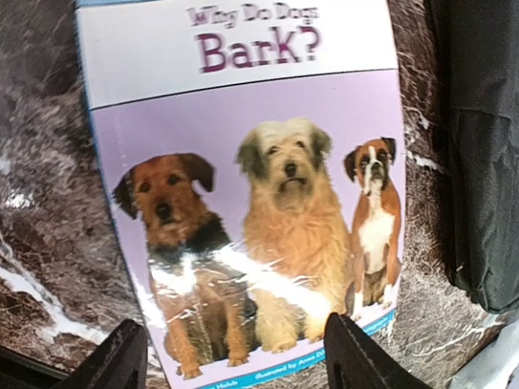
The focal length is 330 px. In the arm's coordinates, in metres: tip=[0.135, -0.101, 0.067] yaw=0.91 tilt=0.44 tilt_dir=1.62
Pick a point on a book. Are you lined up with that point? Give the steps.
Book: pixel (246, 170)
Spot straight below the gripper: (197, 267)
Error right in the image ≈ 0.022 m
Error up in the image ≈ 0.043 m
Image right, in the arm's axes = (cos(yaw), sin(yaw)) = (cos(0.91), sin(0.91)) = (0.614, 0.790)
Image up, in the arm's axes = (-sin(yaw), cos(yaw)) = (-0.790, 0.614)
Move = error right × image right + error up × image up = 0.022 × (0.614, 0.790) + 0.043 × (-0.790, 0.614) = (-0.020, 0.044) m
Target = tip + move = (0.135, -0.101) + (-0.020, 0.044) = (0.115, -0.057) m
Length of the move = √((-0.020)² + 0.044²) = 0.048 m
Lined up (within 0.02 m)? 0.048 ≥ 0.02, so no
